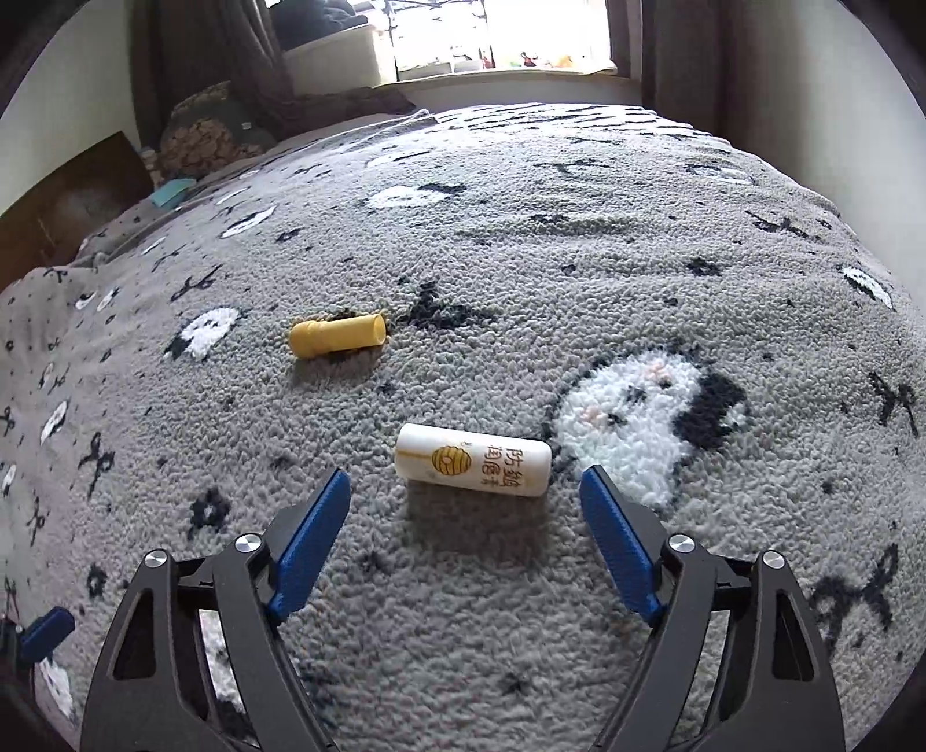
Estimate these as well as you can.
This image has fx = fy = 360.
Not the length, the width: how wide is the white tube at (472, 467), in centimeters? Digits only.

2.0

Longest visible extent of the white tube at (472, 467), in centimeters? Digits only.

5.3

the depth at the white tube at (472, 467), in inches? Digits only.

4.5

